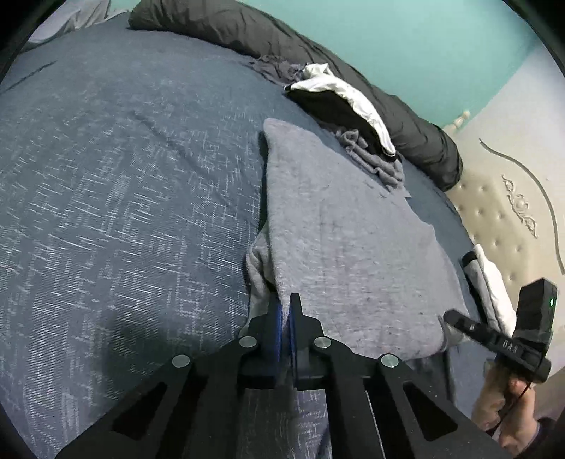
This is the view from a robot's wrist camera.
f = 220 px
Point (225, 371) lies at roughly 6 centimeters from the camera.
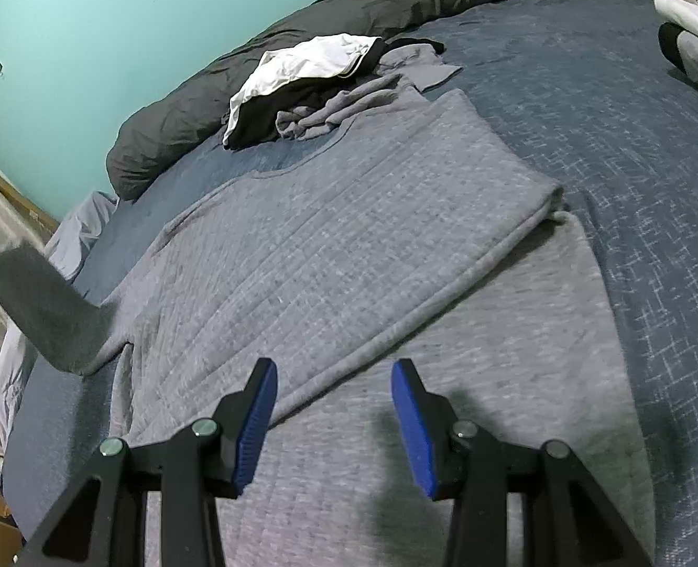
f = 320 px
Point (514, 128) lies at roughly 24 centimeters from the camera.
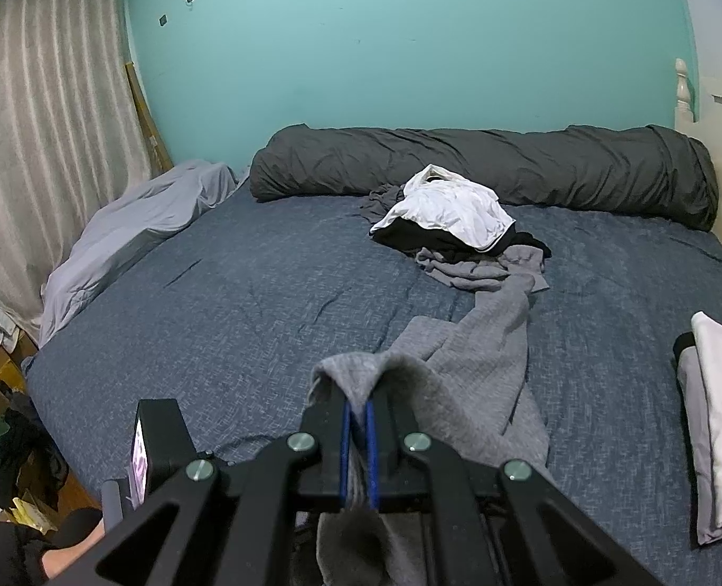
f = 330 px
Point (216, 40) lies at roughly 114 centimeters from the camera.
